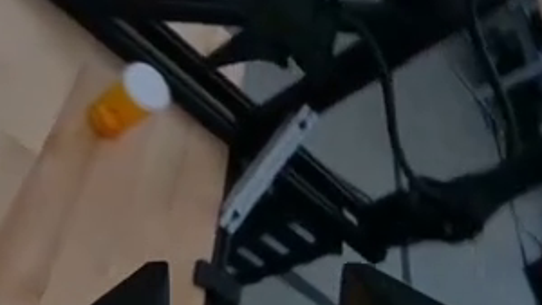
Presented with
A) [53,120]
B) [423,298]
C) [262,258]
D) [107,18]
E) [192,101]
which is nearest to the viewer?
[423,298]

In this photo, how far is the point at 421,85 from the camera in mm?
4600

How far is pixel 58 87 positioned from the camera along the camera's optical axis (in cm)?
51.3

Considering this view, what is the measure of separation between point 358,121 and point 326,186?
2.715 metres

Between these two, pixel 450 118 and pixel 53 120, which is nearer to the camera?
pixel 53 120

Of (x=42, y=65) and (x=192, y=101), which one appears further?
(x=192, y=101)

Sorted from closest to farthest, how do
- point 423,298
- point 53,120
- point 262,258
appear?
point 423,298
point 53,120
point 262,258

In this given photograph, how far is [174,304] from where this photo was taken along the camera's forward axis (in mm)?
506

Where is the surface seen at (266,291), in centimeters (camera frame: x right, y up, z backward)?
(-2.1, -49.4, -205.9)

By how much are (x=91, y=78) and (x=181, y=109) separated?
12.0cm

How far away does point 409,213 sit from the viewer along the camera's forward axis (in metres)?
0.749

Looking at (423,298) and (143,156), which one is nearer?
(423,298)

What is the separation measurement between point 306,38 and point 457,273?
11.092 ft

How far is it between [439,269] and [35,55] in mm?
3148

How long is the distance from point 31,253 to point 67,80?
0.179 m

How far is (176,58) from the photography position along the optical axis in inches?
25.61

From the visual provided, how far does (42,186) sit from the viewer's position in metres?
0.451

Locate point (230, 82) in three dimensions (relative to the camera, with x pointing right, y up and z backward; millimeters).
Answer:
(-51, 84, -709)

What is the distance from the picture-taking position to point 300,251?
2.602 ft

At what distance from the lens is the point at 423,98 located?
4503mm

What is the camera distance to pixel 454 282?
342.4cm

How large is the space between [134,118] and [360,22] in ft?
0.735

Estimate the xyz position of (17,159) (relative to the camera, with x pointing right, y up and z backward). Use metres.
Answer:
(-0.201, -0.005, -0.444)
